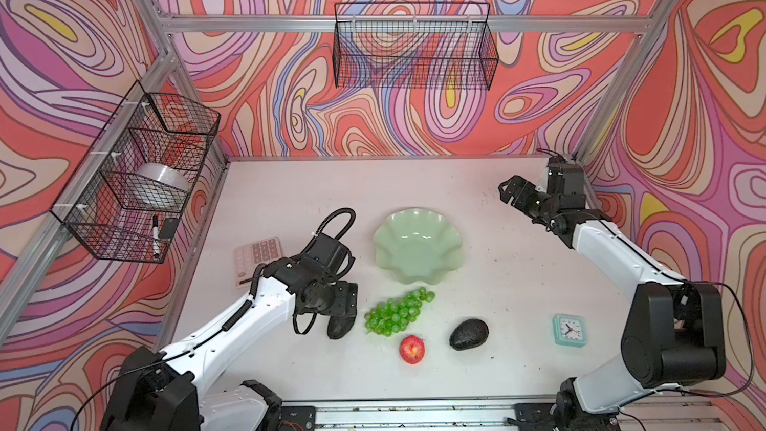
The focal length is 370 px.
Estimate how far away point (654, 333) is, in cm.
45.5
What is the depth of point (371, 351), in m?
0.855
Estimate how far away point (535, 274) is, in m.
0.990
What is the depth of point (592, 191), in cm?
121.9
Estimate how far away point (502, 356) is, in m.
0.850
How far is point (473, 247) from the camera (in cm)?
102.8
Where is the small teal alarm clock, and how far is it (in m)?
(569, 329), 0.858 m
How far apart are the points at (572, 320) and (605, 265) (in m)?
0.417
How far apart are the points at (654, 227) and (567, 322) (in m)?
0.344
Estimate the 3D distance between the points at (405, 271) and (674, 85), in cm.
77.2
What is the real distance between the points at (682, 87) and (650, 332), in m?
0.669
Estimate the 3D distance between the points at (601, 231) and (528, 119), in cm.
65.0
